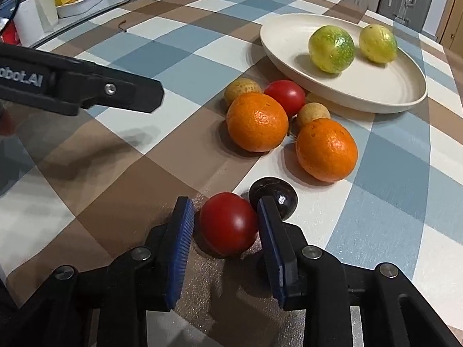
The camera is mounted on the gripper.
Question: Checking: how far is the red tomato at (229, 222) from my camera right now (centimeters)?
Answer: Roughly 11.6 centimeters from the viewpoint.

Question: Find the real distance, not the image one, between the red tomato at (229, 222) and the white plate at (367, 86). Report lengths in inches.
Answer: Just about 8.5 inches.

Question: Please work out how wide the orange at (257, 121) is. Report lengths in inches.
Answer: Somewhere near 1.6 inches.

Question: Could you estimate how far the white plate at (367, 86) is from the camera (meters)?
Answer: Looks like 0.239 meters.

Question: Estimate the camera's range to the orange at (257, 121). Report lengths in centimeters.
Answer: The depth is 15.8 centimeters.

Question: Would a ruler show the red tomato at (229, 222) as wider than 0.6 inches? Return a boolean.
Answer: true

